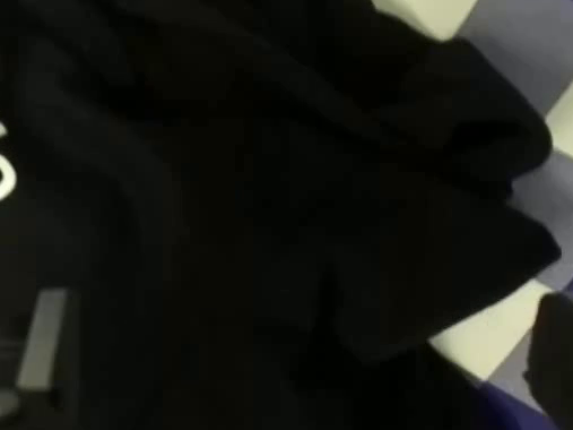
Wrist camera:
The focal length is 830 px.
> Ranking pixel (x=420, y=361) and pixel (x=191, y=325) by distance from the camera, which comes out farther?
Pixel (x=420, y=361).
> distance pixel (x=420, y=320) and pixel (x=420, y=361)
Estimated: 0.037 m.
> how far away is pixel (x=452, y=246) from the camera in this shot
That's 0.285 m.
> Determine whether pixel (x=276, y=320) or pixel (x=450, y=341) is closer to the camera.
Pixel (x=276, y=320) is closer to the camera.
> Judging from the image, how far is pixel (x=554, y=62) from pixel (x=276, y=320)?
Around 0.122 m, point to point.
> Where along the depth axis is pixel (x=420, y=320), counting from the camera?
Maybe 0.286 m.
